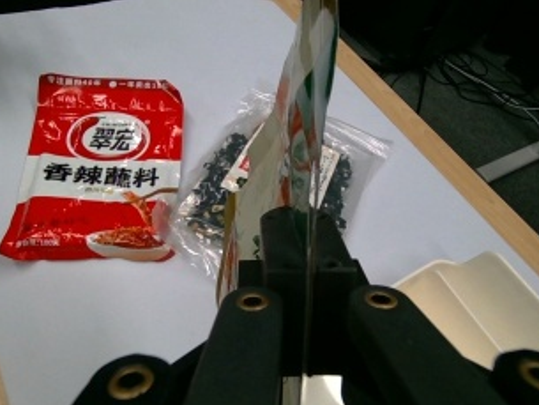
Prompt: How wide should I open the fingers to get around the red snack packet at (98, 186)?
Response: I'd put it at 15.3 cm.

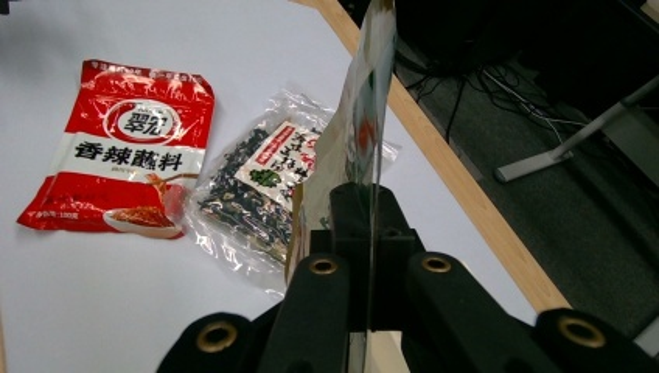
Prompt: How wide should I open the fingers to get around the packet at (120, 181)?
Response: I'd put it at 15.2 cm.

